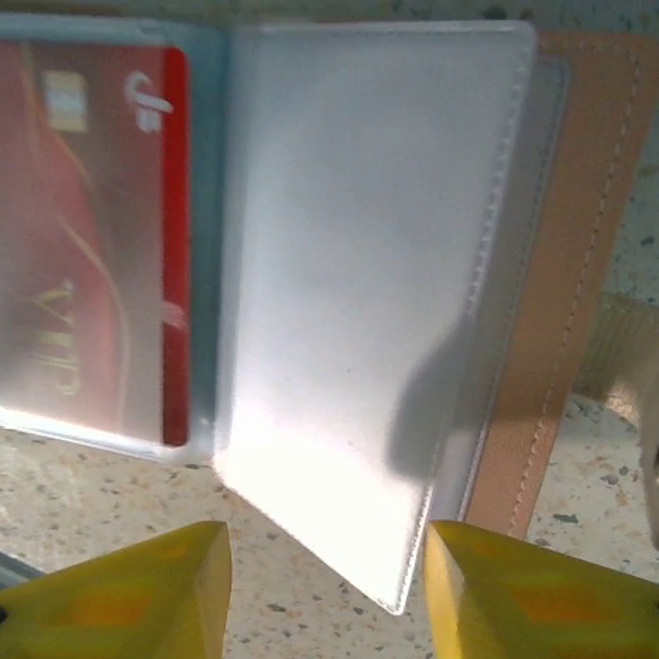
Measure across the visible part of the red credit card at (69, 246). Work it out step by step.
Actual span ~ 8.3 cm
Opposite edges: (69, 44), (69, 422)
Span in pixels = 422 - 44 = 378 px
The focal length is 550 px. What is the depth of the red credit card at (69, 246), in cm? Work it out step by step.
Distance = focal length * actual span / span in pixels = 550 * 8.3 / 378 = 12.1 cm
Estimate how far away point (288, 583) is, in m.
0.159
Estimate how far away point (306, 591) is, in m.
0.158
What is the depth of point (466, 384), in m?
0.102
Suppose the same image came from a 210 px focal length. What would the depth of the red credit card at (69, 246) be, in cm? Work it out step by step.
Distance = focal length * actual span / span in pixels = 210 * 8.3 / 378 = 4.6 cm
